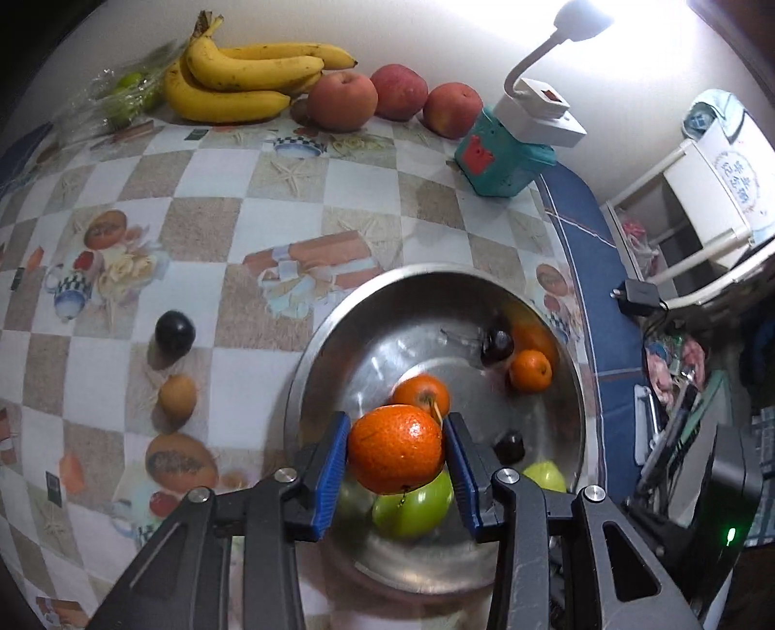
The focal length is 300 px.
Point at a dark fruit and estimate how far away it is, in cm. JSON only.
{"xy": [176, 333], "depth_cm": 14.3}
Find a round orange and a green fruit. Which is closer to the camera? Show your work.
Round orange: at (421, 390), depth ≈ 17.5 cm
Green fruit: at (424, 508), depth ≈ 15.2 cm
Compare the depths: 15.2 < 17.5
Closer to the camera: green fruit
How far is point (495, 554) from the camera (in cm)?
17.5
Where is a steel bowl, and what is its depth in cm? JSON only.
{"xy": [412, 320], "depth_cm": 21.6}
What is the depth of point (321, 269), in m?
0.207
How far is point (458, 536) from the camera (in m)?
0.183
